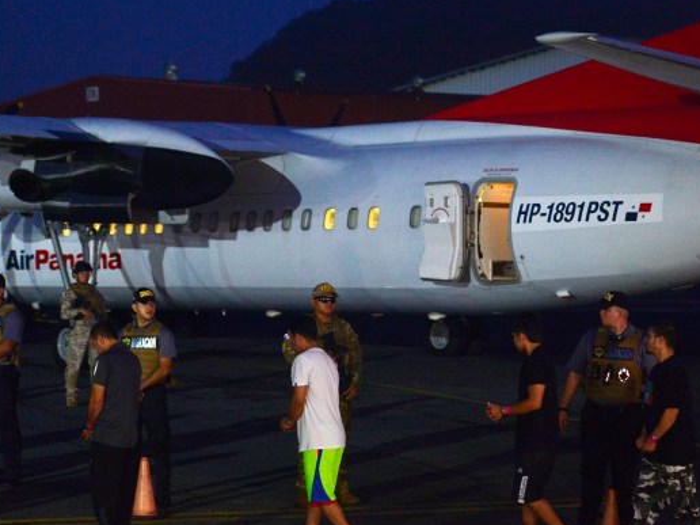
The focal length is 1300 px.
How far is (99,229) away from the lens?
26.0m

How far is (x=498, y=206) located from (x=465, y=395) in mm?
3155

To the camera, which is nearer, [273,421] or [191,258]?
[273,421]

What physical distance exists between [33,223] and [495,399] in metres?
12.7

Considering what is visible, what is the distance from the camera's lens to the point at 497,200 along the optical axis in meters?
19.6

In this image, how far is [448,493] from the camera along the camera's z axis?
11989 millimetres

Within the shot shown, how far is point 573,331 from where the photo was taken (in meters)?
29.0

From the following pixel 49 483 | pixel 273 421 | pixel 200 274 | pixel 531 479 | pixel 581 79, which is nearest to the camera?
pixel 531 479

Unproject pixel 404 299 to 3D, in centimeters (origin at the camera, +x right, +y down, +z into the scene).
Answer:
(90, 60, 2134)

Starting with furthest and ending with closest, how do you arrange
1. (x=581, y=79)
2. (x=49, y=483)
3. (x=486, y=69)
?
(x=486, y=69)
(x=581, y=79)
(x=49, y=483)

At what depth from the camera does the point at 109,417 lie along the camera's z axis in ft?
32.0

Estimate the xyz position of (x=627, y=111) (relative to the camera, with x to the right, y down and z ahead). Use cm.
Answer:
(402, -219, 1865)

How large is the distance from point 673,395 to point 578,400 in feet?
30.2

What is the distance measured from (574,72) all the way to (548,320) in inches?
543

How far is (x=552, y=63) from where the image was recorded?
2235 inches

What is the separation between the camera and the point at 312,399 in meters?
9.26

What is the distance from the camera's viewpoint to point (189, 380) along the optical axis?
20.7 metres

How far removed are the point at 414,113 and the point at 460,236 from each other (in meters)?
39.3

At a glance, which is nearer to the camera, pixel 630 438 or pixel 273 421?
pixel 630 438

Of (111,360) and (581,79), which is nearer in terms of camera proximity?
(111,360)

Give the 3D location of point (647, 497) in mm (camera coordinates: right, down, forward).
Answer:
(2146, 1695, 9270)

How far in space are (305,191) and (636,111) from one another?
6790 mm

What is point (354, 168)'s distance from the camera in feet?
74.0
